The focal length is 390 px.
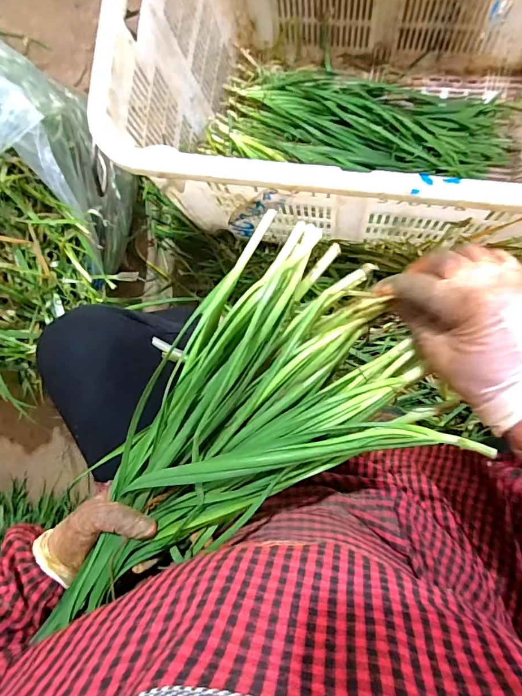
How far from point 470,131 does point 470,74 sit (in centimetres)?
13.0

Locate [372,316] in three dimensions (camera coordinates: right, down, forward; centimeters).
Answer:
(9.0, -2.0, 32.2)

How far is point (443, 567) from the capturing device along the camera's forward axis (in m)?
0.333

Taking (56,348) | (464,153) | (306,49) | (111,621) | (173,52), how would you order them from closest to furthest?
(111,621), (56,348), (173,52), (464,153), (306,49)

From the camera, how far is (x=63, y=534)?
1.050 feet

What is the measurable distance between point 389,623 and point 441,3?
97.2 cm

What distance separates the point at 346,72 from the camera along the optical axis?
0.900 m

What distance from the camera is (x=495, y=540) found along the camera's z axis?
37.4cm

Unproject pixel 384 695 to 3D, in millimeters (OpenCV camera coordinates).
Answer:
(56, 159, 154)

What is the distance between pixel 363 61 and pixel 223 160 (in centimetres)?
53.3

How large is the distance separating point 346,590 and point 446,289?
0.202m

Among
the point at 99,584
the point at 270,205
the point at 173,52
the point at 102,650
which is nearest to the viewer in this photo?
the point at 102,650

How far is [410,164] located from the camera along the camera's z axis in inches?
31.76

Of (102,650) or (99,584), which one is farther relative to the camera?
(99,584)

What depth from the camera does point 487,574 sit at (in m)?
0.357

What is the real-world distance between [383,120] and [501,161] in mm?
245

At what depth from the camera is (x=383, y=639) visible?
0.185 meters

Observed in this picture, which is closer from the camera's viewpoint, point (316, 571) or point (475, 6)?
point (316, 571)

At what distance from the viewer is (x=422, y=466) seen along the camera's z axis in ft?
1.489

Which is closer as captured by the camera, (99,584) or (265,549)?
(265,549)

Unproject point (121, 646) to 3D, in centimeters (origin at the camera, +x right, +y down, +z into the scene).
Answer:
(-7.8, 16.8, 19.7)

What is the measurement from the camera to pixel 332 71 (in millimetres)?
893

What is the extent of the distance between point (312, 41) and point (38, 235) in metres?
0.667
